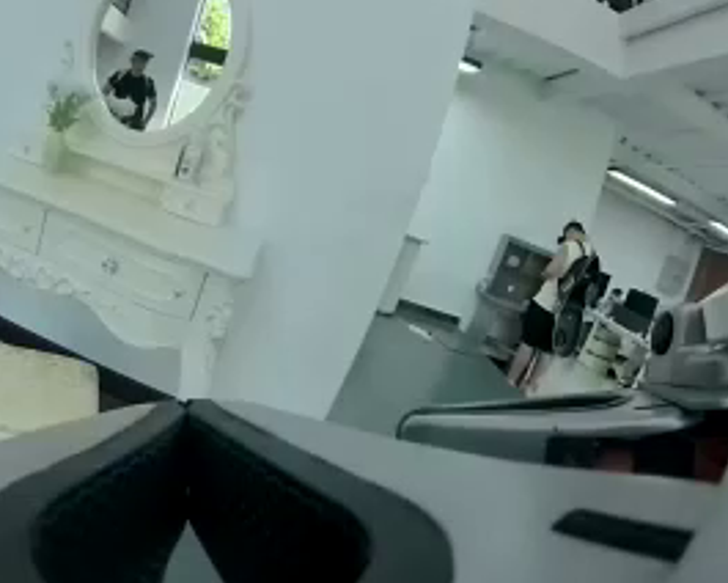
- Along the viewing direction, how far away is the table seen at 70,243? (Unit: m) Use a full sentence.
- The range from the camera to the table seen at 70,243 is 0.73 meters.
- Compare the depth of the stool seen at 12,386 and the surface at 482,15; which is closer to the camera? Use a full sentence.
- From the camera's viewpoint, the closer of the stool seen at 12,386 and the surface at 482,15 is the stool seen at 12,386.
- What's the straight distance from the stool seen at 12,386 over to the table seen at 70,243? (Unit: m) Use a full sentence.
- The straight-line distance between the stool seen at 12,386 and the table seen at 70,243 is 0.33 meters.
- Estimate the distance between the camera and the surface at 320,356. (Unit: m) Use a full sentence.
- The scene depth at the surface at 320,356 is 1.37 meters.
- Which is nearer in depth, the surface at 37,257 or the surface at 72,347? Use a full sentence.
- Out of the surface at 37,257 and the surface at 72,347, closest to the camera is the surface at 37,257.
